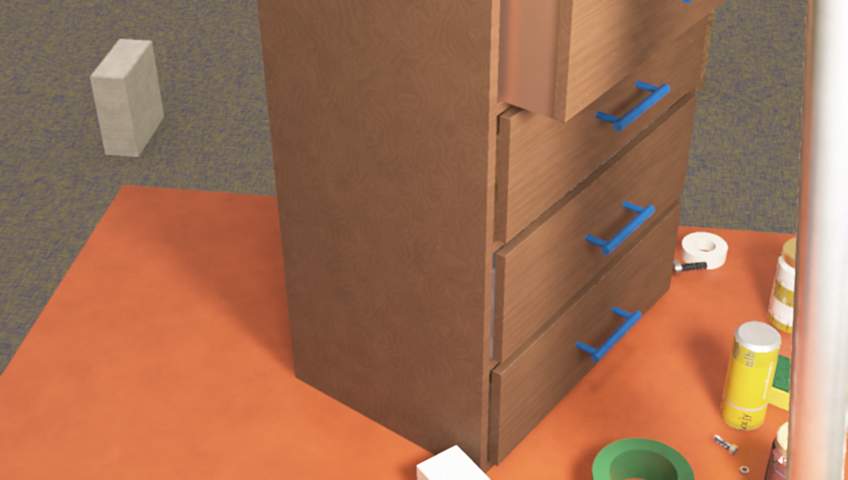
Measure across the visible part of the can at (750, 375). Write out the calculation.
Real size: about 5.1 cm
Opposite edges: (727, 371), (772, 380)
Size in pixels = sqrt((772 - 727)^2 + (380 - 371)^2) = 46 px
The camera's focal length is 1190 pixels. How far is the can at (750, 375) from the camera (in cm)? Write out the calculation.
Depth = focal length * real size / size in pixels = 1190 * 5.1 / 46 = 131.9 cm
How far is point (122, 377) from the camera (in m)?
1.526
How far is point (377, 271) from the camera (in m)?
1.308
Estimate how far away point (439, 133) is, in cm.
114.3
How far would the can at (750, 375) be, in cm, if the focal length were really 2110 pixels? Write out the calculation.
Depth = focal length * real size / size in pixels = 2110 * 5.1 / 46 = 233.9 cm
